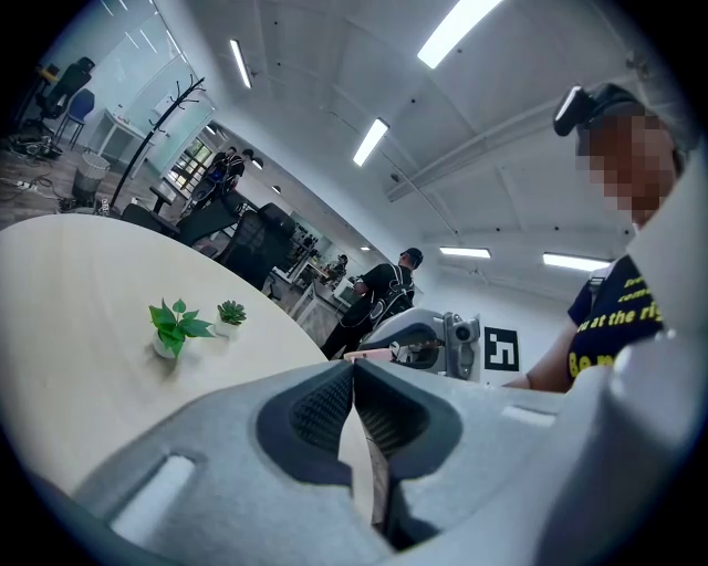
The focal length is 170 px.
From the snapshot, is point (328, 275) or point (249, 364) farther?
point (328, 275)

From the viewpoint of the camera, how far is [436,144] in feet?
6.897

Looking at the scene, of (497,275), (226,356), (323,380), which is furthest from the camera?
(497,275)

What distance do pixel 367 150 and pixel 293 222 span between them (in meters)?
1.912

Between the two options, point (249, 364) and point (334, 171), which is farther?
point (334, 171)

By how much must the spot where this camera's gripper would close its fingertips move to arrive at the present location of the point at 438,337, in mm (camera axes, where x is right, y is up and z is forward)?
(99, -22, 79)

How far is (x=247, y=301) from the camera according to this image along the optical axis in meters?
0.579

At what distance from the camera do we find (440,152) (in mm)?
2168

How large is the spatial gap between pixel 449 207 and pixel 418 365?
3774 millimetres

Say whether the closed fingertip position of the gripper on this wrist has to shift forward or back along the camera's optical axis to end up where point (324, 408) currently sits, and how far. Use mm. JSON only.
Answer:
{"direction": "back", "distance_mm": 39}

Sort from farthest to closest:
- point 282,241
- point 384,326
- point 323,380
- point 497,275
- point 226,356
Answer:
1. point 497,275
2. point 282,241
3. point 226,356
4. point 384,326
5. point 323,380

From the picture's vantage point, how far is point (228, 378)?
25.9cm

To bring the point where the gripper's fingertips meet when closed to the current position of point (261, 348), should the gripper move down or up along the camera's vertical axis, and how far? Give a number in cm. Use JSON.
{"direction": "down", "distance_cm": 15.0}

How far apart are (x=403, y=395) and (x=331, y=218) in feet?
15.323

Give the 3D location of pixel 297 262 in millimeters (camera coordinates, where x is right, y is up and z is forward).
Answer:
(-1530, 410, 4406)

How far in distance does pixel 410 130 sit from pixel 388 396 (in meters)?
3.414

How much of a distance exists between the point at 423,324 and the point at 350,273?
4.605 meters

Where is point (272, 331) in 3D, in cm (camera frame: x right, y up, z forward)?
(-28.3, -18.9, 53.9)

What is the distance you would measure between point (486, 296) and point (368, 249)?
329.3 cm

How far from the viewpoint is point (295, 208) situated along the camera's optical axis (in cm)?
414.6

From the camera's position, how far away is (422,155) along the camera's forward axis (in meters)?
2.482

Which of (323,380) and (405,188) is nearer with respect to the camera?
(323,380)

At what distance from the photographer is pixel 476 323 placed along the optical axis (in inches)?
6.81

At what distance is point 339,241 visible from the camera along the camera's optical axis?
14.986 ft

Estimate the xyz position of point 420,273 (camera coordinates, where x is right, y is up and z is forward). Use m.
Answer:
(2.016, 0.118, 4.770)

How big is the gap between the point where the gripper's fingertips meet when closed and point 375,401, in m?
0.035

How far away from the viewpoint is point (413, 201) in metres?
3.724
